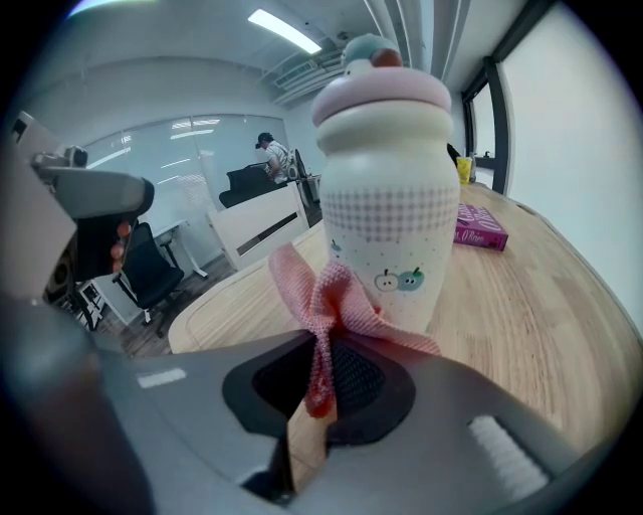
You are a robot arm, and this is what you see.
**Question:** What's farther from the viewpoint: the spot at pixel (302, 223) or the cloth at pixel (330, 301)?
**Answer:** The spot at pixel (302, 223).

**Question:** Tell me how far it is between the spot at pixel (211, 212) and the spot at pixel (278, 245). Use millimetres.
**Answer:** 240 millimetres.

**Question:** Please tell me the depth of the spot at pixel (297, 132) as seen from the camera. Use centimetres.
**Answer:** 306.0 centimetres.

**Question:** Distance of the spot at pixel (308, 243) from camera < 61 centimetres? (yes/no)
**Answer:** Yes.

